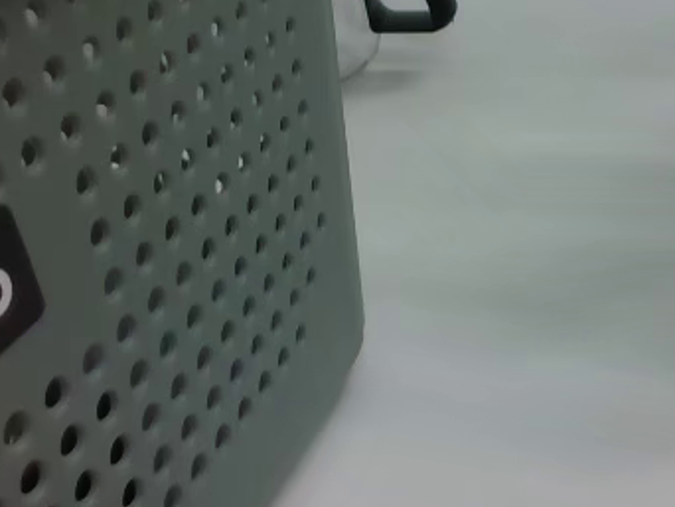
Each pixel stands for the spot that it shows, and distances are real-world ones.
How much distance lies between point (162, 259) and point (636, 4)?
1.350 feet

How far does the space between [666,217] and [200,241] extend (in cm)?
20.3

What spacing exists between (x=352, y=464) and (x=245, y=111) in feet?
0.333

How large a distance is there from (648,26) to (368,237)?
21.8 cm

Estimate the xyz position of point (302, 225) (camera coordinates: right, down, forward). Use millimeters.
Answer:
(-8, -7, 288)

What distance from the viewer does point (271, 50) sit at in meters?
0.265

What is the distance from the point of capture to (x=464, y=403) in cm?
32.4

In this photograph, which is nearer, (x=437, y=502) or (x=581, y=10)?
(x=437, y=502)

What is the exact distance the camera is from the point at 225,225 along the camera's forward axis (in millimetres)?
254

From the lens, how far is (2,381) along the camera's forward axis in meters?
0.197

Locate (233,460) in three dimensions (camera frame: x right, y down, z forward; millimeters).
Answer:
(-23, 45, 266)

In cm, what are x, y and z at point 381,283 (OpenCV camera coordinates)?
(1.4, 1.0, 38.6)

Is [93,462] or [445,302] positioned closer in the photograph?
[93,462]

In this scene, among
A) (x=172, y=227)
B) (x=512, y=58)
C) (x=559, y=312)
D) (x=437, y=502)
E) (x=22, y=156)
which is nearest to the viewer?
(x=22, y=156)

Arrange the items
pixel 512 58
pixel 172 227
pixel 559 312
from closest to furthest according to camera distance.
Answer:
pixel 172 227 < pixel 559 312 < pixel 512 58

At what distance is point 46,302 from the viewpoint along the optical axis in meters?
0.204

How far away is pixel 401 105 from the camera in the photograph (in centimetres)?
51.2

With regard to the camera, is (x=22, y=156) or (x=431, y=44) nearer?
(x=22, y=156)

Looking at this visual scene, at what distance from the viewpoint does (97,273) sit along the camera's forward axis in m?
0.216

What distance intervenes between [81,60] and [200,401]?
79 mm

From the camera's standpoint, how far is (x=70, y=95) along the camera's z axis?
0.670ft

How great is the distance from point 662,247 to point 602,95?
129 millimetres

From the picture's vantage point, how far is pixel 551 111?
0.484m
